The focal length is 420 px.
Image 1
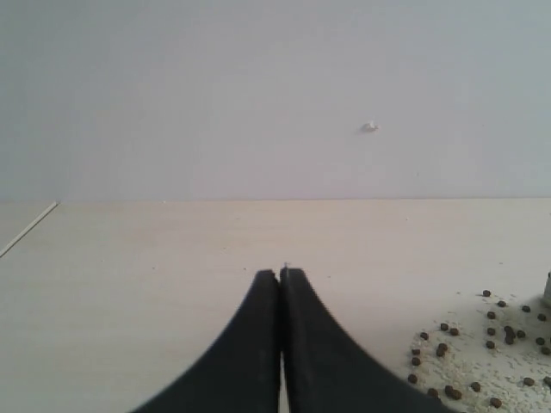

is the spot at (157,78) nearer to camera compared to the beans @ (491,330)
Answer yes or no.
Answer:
No
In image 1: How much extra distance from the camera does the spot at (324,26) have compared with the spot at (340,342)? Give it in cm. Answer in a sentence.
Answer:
The depth of the spot at (324,26) exceeds that of the spot at (340,342) by 50.9 cm.
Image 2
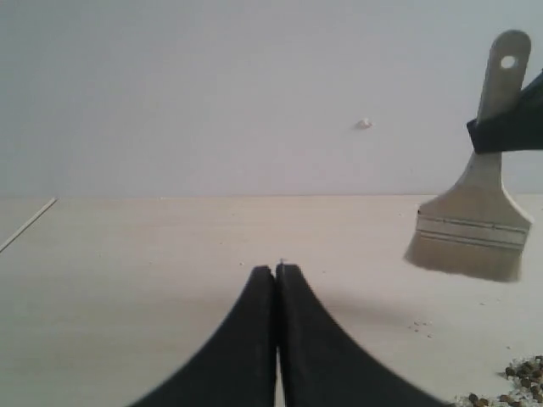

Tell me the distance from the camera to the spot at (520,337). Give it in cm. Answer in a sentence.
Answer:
The distance from the camera to the spot at (520,337) comes out to 40.1 cm.
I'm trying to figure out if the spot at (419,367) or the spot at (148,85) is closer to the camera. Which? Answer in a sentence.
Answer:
Weighing the spot at (419,367) against the spot at (148,85) for camera distance, the nearer is the spot at (419,367).
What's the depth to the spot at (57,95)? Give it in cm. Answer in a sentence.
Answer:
The picture puts the spot at (57,95) at a depth of 63.7 cm.
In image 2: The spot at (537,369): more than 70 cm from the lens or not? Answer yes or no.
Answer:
No
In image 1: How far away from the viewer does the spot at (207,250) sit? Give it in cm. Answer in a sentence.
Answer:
Seen from the camera, the spot at (207,250) lies at a depth of 56.9 cm.
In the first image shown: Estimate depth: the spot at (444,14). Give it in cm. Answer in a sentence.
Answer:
From the look of it, the spot at (444,14) is 58.1 cm from the camera.
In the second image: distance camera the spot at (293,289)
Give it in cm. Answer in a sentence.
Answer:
The estimated depth of the spot at (293,289) from the camera is 9.9 cm.
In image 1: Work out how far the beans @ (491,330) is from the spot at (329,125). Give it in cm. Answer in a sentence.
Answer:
The segment joining the beans @ (491,330) and the spot at (329,125) has a length of 35.8 cm.
